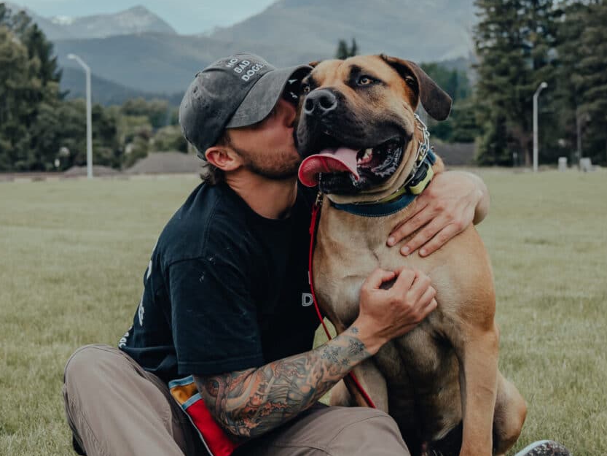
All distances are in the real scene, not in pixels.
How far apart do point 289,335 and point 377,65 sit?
3.95 feet

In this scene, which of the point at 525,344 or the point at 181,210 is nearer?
the point at 181,210

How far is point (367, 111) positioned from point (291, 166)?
392mm

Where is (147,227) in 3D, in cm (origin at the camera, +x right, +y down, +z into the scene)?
(-284, -1, 1357)

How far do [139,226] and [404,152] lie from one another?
11.2 m

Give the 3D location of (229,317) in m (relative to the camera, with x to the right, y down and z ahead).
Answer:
(-0.25, 0.31, 2.57)

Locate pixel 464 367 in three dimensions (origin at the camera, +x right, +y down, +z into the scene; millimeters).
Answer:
(629, 544, 2898)

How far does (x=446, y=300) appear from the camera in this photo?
9.47ft

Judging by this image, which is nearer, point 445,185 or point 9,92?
point 445,185

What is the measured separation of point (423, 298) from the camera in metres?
2.80

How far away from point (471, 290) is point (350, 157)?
2.34ft

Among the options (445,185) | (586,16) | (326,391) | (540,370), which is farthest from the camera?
(586,16)

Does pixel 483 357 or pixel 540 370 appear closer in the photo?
pixel 483 357

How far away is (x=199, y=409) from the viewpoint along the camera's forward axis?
2749mm

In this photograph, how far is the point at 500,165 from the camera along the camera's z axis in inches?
2787

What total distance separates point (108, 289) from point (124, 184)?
89.9ft

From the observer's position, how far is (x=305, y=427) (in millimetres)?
2775

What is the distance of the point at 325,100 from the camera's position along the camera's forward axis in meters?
2.88

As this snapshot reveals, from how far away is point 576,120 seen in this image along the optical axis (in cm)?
6701

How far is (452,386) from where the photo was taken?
3.22 metres

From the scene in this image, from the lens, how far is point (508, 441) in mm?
3247

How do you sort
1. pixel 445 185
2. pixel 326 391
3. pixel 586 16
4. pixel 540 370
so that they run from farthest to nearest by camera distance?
pixel 586 16 > pixel 540 370 > pixel 445 185 > pixel 326 391

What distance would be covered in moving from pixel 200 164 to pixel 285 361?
0.93 m
